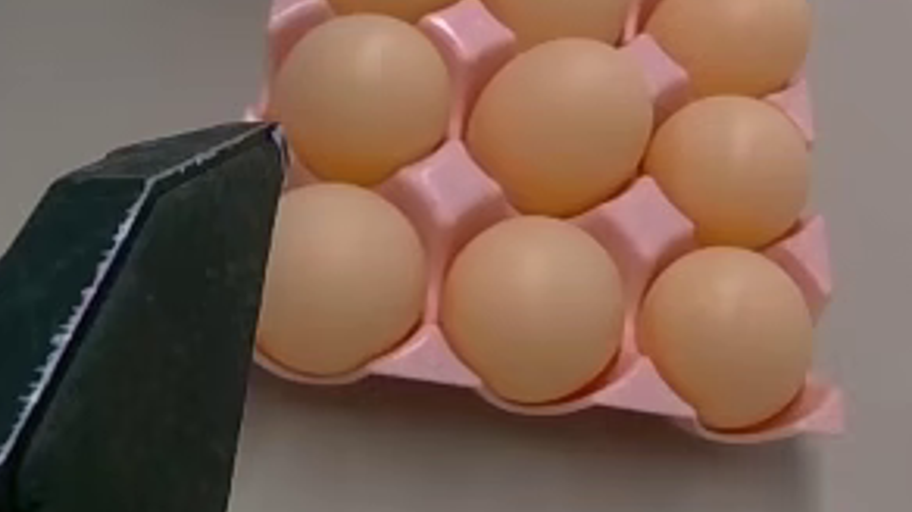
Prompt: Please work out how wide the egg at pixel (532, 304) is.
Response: 3.7 cm

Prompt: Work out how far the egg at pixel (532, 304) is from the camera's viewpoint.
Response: 24.9 cm

